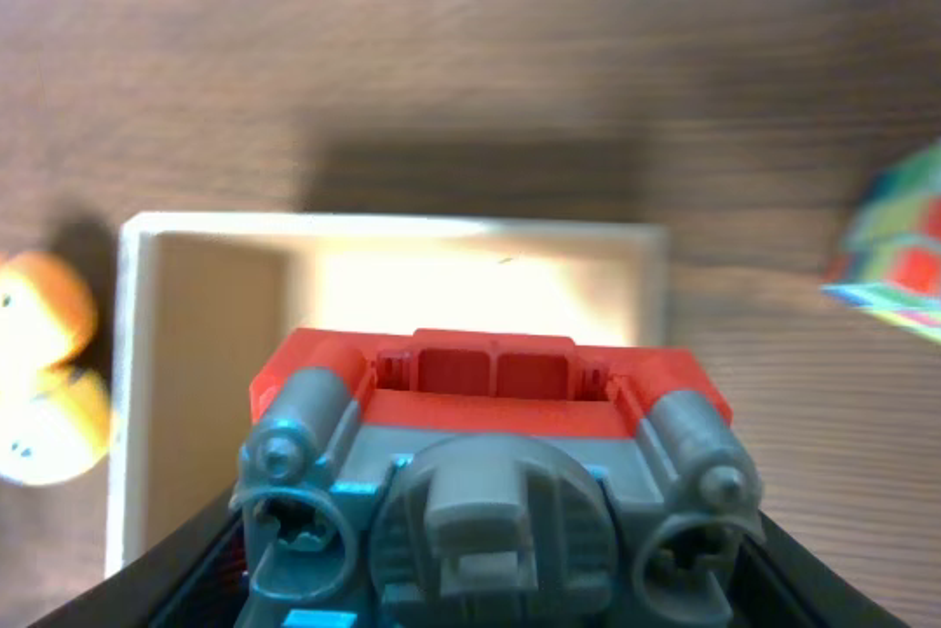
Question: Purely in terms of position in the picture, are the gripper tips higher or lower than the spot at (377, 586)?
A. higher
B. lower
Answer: A

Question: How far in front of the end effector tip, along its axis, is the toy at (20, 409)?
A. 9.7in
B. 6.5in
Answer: B

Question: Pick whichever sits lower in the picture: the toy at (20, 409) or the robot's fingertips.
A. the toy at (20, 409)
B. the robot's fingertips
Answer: B

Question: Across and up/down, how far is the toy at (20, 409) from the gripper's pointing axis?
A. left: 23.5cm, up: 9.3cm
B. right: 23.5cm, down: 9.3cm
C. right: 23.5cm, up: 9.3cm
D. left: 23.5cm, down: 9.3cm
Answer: D

